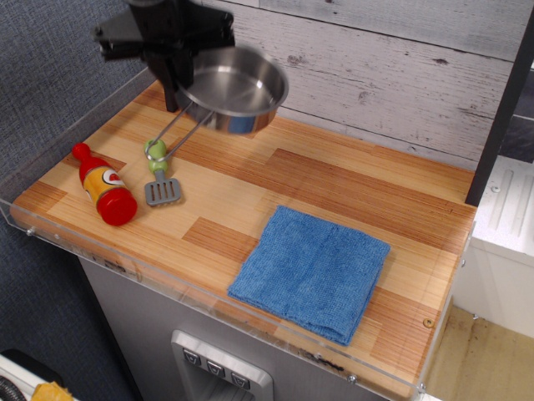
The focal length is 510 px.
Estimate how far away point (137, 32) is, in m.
0.367
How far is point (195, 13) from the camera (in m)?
0.370
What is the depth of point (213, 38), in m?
0.384
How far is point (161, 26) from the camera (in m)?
0.353
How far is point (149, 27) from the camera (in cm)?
35.2
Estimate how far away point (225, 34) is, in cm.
38.2
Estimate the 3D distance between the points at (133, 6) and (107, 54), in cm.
7.5
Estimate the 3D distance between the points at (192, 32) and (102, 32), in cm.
6.6
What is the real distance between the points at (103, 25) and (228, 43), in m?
0.092
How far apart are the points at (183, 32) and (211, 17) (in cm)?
2.3
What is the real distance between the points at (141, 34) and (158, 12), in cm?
3.3
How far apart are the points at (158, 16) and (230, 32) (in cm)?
6.0
